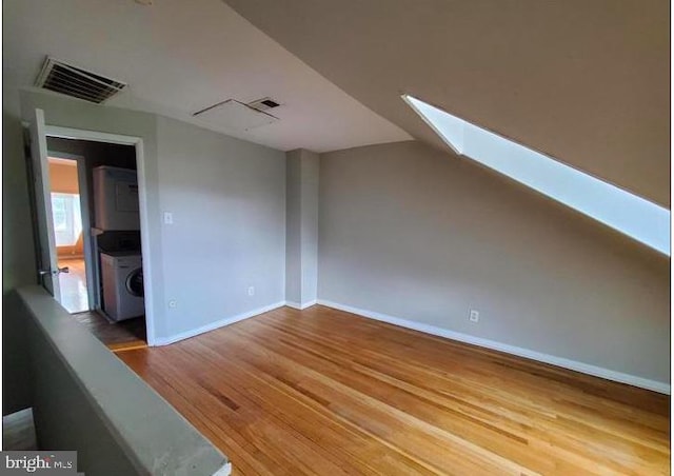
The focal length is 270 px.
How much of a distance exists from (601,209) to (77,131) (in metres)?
4.36

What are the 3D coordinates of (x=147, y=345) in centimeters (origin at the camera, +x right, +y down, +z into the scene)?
(-192, 110, 273)

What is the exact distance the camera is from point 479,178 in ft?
9.34

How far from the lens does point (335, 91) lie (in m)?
1.94

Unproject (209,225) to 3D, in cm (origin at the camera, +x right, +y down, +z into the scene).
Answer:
(-147, -14, 308)

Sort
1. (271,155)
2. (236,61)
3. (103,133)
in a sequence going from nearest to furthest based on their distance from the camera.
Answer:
(236,61), (103,133), (271,155)

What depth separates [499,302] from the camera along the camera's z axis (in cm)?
284

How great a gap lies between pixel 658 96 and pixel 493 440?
6.24ft

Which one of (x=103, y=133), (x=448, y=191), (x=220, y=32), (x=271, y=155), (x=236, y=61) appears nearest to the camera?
(x=220, y=32)

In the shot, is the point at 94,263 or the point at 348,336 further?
the point at 94,263

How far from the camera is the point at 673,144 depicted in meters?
0.91

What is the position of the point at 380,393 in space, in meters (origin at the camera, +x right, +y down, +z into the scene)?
(0.34, 1.22, 2.10)

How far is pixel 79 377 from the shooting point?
763mm

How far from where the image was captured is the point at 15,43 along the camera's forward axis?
1424 millimetres

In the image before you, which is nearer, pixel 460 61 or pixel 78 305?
pixel 460 61

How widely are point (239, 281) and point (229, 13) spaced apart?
9.38 ft

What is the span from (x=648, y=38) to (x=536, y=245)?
240 centimetres

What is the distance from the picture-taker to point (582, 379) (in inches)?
93.6

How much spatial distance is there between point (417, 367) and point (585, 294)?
1668 mm

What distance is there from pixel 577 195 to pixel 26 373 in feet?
14.5

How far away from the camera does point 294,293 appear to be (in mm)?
4043

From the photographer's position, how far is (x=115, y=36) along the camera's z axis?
1363 mm

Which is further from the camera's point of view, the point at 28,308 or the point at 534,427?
the point at 534,427
